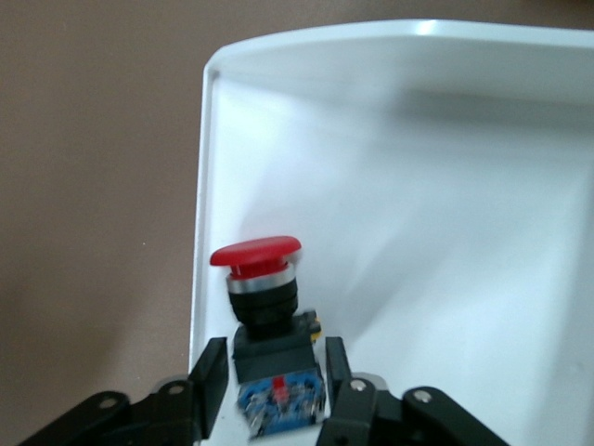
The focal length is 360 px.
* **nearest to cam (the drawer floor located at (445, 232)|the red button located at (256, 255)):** the red button
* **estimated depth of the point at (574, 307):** 17.6 cm
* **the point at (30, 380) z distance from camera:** 35.5 cm
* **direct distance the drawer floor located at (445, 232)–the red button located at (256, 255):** 9.1 cm
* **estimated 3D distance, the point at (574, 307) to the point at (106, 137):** 35.6 cm
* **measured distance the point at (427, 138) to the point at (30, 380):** 42.6 cm
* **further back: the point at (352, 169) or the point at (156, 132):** the point at (156, 132)
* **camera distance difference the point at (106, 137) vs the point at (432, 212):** 14.5 cm
